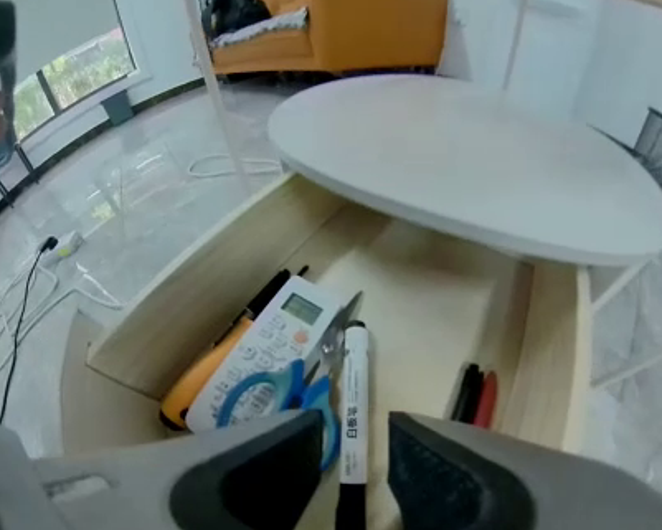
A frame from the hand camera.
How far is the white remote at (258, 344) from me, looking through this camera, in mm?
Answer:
163 mm.
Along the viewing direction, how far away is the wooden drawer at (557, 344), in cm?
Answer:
11.4 cm.
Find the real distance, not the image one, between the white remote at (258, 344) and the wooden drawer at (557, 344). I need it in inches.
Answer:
7.7 in.
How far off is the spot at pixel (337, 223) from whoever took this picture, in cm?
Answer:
29.2 cm.
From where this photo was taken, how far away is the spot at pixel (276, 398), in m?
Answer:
0.141 m.
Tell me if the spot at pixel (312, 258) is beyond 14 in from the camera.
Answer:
No.
